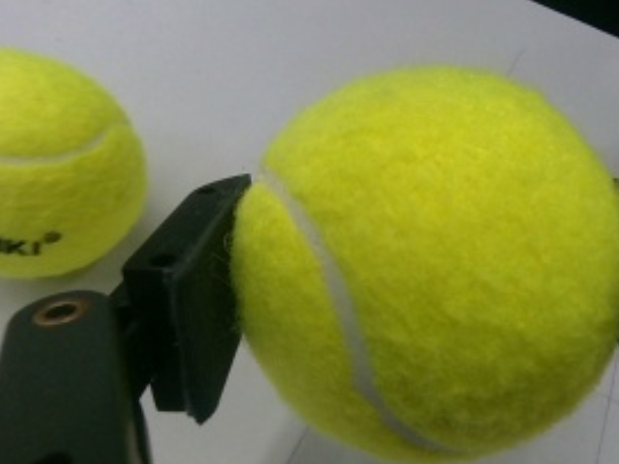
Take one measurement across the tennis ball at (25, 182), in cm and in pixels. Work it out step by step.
Physical size ≈ 6.3 cm
Edge pixels: (25, 51), (25, 277)
Size in the image = 277 - 51 = 226 px
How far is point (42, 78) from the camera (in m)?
0.131
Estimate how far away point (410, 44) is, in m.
0.277
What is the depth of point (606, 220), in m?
0.080
